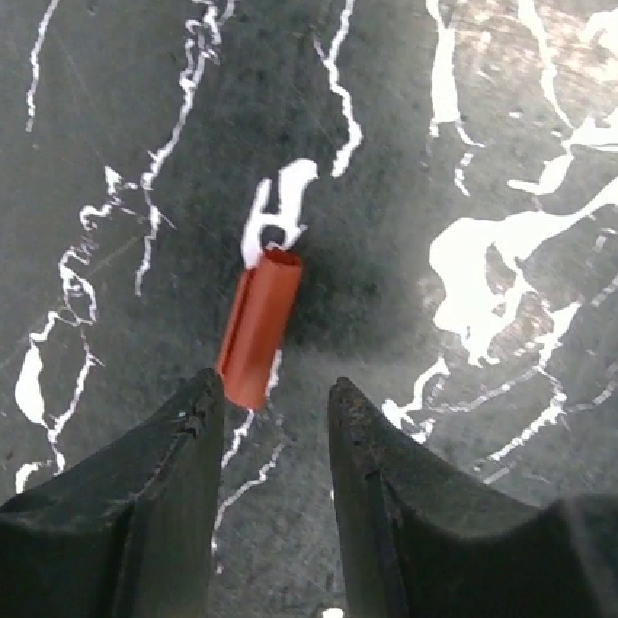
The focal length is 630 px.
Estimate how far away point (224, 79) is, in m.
0.142
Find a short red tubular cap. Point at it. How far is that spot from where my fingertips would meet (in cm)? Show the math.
Where the fingertips would meet: at (272, 388), depth ≈ 14.9 cm
Short red tubular cap: at (265, 293), depth ≈ 15.5 cm
Ahead = object depth − fingertip depth = 15.5 − 14.9 = 0.6 cm
Right of the fingertips ≈ -0.2 cm
Down from the fingertips ≈ -2.3 cm
Total distance = √(ahead² + right² + down²) = √(0.6² + (-0.2)² + (-2.3)²) = 2.4 cm
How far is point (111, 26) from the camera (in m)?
0.140
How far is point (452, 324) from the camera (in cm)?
16.1
